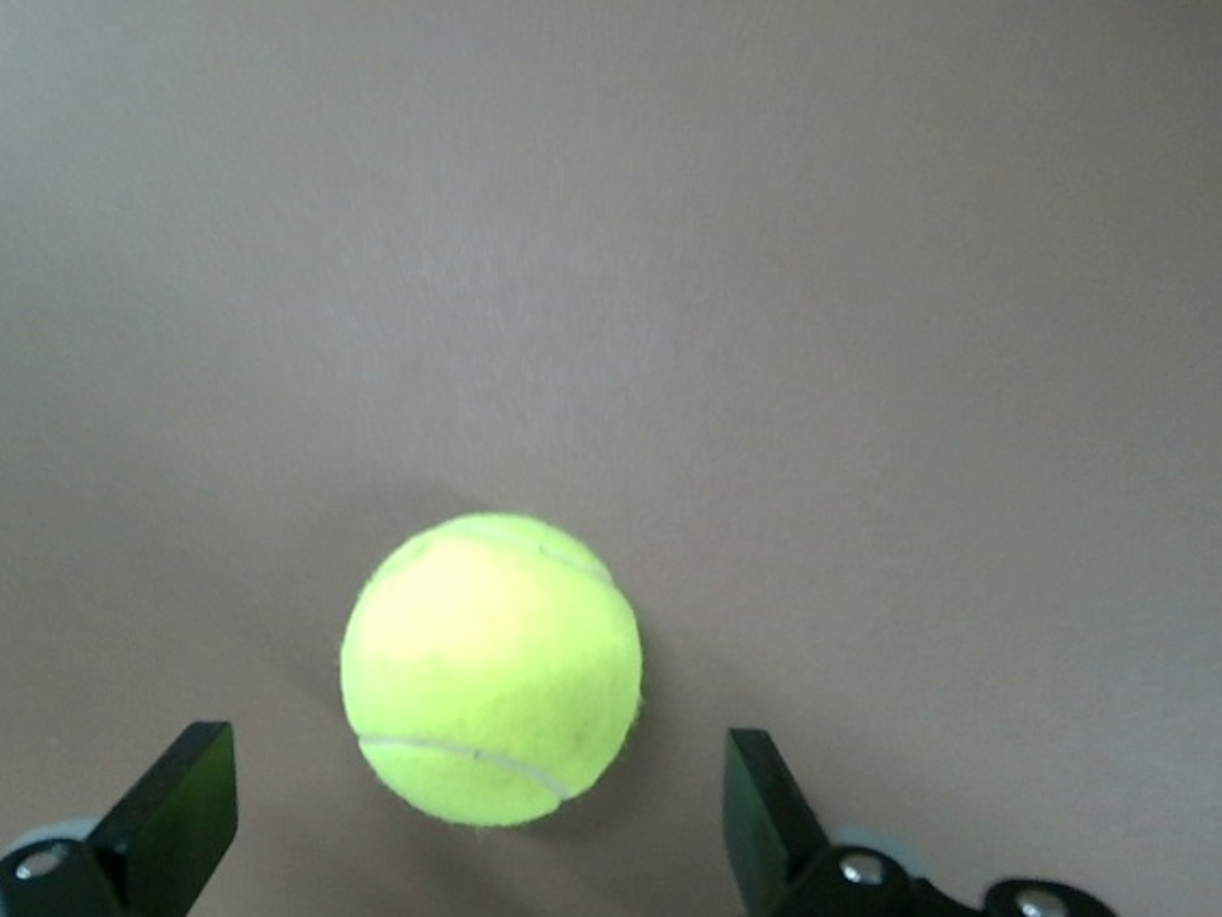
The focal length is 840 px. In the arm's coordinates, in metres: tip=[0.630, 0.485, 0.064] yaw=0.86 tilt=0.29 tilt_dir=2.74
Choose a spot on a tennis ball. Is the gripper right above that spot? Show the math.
Tennis ball: at (489, 656)
Going straight down, the gripper lands at: (496, 735)
Gap right in the image ≈ -0.002 m
Gap up in the image ≈ 0.017 m
Image right, in the arm's axes = (cos(yaw), sin(yaw)) = (cos(0.86), sin(0.86)) = (0.652, 0.758)
Image up, in the arm's axes = (-sin(yaw), cos(yaw)) = (-0.758, 0.652)
Move = gap right × image right + gap up × image up = -0.002 × (0.652, 0.758) + 0.017 × (-0.758, 0.652) = (-0.014, 0.010) m
New position = tip + move = (0.630, 0.485) + (-0.014, 0.010) = (0.616, 0.495) m
Length of the move = √((-0.014)² + 0.010²) = 0.017 m
Lined up (within 0.02 m)? 0.017 < 0.02, so yes
